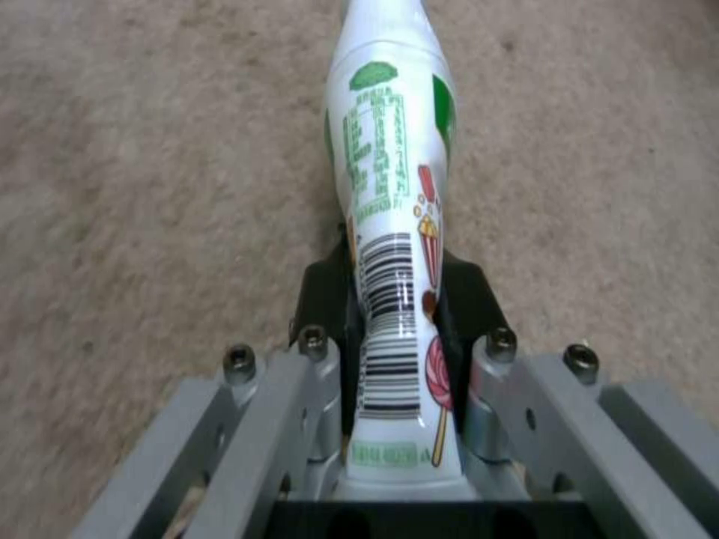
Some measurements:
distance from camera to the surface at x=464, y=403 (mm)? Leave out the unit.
94
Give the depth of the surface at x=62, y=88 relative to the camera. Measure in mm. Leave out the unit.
120
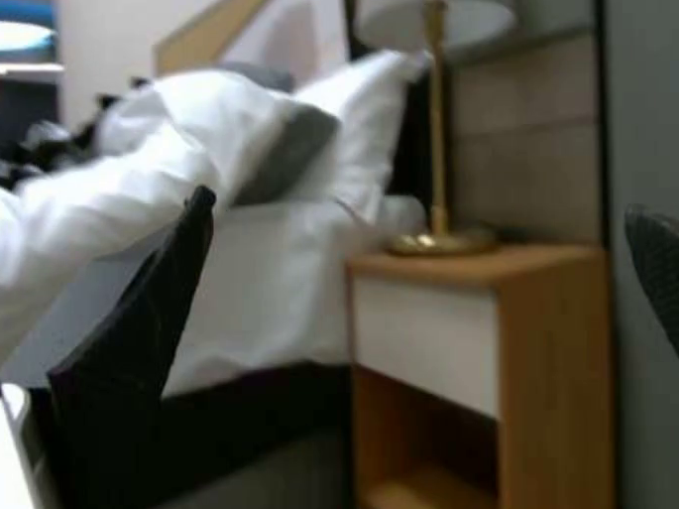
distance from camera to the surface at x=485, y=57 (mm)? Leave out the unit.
998
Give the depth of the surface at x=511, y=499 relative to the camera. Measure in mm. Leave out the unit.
674
